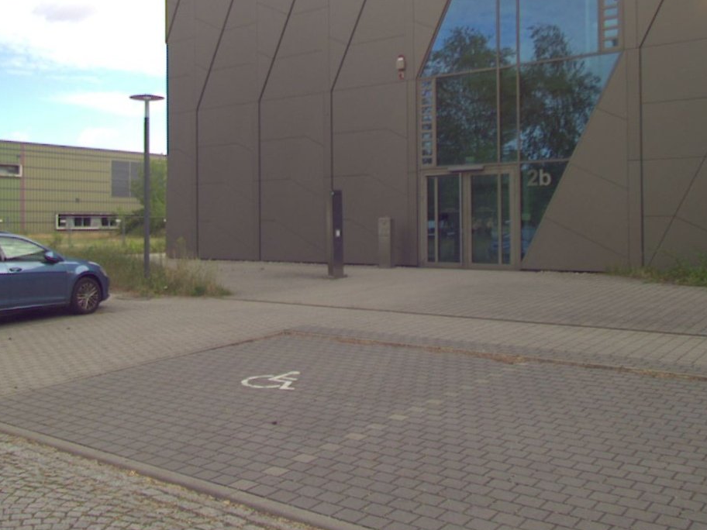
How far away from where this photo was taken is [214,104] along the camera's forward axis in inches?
967

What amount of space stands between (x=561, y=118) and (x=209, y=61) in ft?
77.3

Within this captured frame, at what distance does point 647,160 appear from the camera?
17.7 meters

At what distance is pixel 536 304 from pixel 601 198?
604 centimetres

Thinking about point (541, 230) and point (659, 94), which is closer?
point (659, 94)

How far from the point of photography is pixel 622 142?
1793 cm

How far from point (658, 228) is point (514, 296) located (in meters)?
5.25

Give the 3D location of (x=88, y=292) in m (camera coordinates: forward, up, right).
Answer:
(12.76, -0.47, -4.50)

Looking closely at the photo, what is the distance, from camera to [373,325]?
11134 millimetres

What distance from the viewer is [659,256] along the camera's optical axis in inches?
696

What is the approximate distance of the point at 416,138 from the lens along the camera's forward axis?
20671 millimetres

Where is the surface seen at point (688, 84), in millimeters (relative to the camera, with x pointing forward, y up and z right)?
(17155, 3745, 7000)

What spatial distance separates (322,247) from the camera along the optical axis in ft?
73.8

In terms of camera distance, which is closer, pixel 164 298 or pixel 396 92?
pixel 164 298

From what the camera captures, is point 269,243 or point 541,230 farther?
point 269,243

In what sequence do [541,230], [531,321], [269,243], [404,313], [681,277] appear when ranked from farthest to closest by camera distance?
[269,243] → [541,230] → [681,277] → [404,313] → [531,321]

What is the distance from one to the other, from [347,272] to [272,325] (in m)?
8.68

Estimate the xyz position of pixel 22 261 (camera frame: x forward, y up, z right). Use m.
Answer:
(11.67, 0.03, -5.20)

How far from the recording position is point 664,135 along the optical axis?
688 inches

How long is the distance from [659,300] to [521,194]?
252 inches

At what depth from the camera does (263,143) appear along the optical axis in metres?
23.6

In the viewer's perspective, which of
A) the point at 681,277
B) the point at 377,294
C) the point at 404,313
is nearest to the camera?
the point at 404,313

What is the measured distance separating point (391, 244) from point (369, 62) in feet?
16.6
